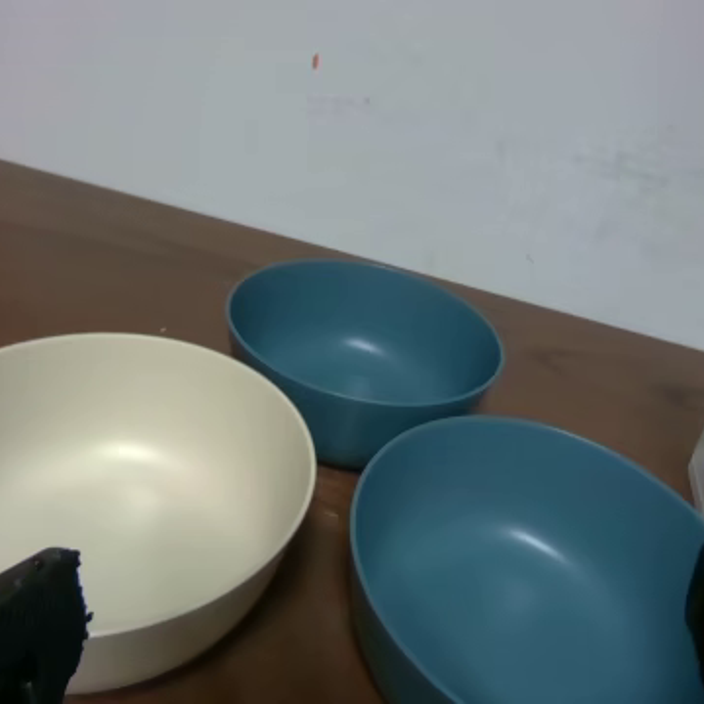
With respect to the fingers, the white bowl at (x=110, y=446) is located on the left.
Along the gripper's pointing direction, the white bowl at (x=110, y=446) lies ahead of the fingertips by 19.9 centimeters.
Along the camera's viewing axis, the dark blue bowl at (x=372, y=345) is 46.6 centimeters out.
